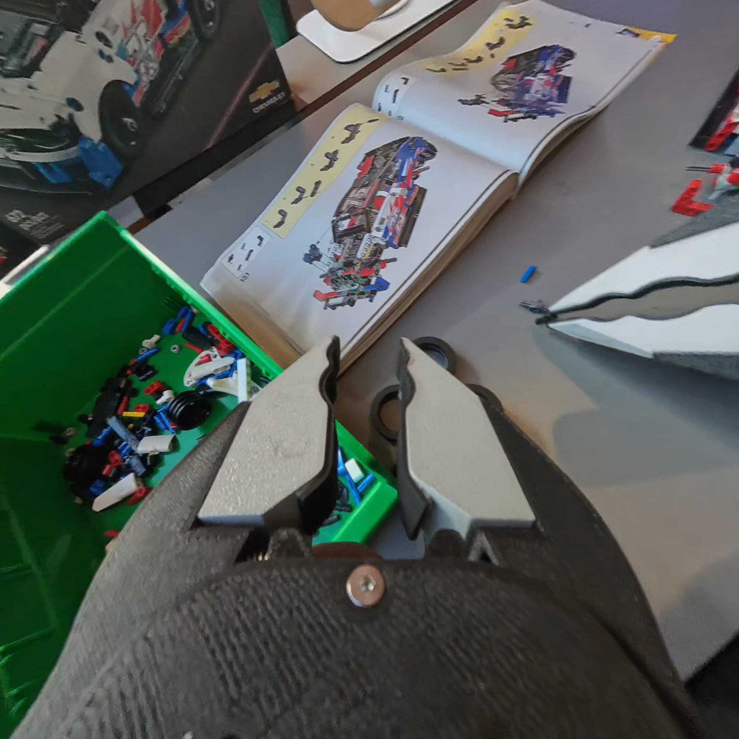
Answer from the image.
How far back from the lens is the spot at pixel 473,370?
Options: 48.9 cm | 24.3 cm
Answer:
24.3 cm
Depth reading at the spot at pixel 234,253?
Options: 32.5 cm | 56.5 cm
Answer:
32.5 cm
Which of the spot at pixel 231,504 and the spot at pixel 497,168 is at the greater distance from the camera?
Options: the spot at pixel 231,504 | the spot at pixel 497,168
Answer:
the spot at pixel 497,168
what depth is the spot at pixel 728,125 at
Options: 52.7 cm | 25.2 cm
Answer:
25.2 cm
